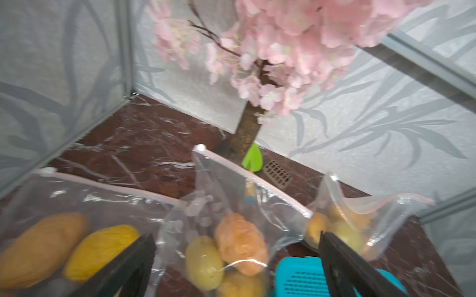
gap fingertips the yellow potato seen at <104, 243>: 244 mm
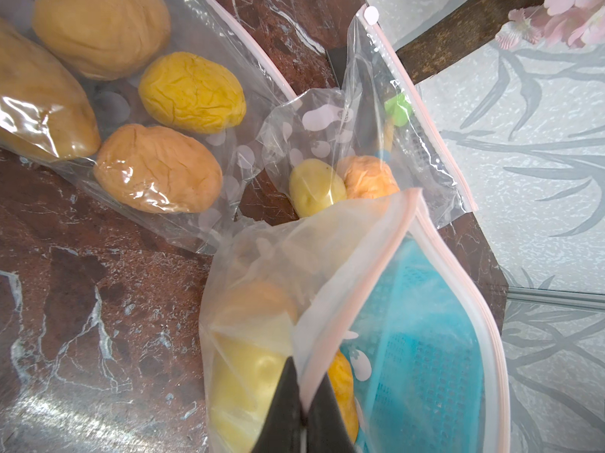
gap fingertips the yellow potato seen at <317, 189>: 180 mm
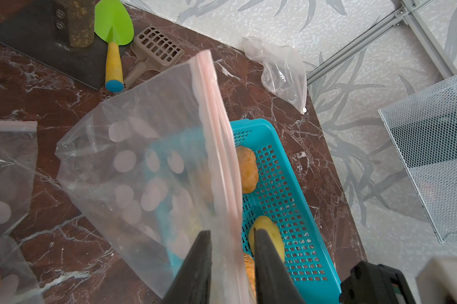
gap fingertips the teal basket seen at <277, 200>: 326 mm
